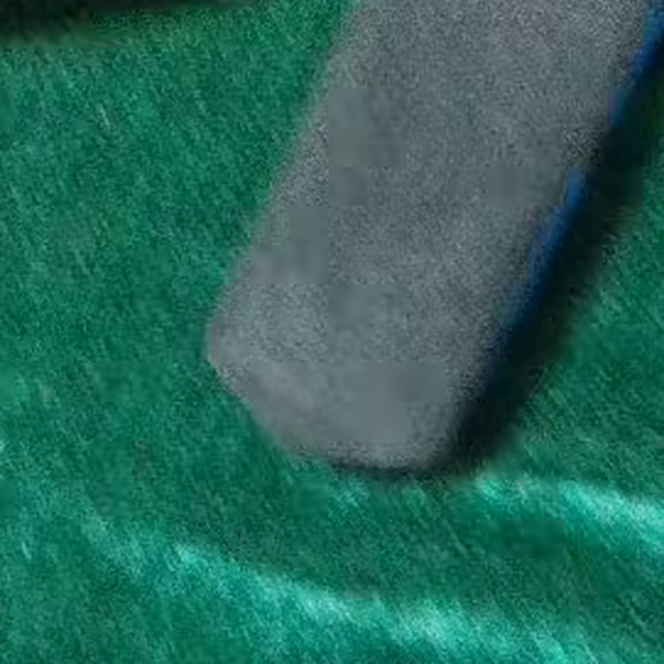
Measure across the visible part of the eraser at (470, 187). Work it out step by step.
True span ~ 5.3 cm
Endpoints: (309, 115), (559, 227)
Span in the image = sqrt((559 - 309)**2 + (227 - 115)**2) = 274 px
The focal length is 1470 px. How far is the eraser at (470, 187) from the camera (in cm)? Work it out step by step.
Distance = focal length * true span / span in the image = 1470 * 5.3 / 274 = 28.4 cm
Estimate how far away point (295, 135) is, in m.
0.31
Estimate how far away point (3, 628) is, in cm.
34.9
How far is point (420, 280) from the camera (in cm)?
28.5
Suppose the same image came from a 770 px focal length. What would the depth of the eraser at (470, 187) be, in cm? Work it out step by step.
Distance = focal length * true span / span in the image = 770 * 5.3 / 274 = 14.9 cm
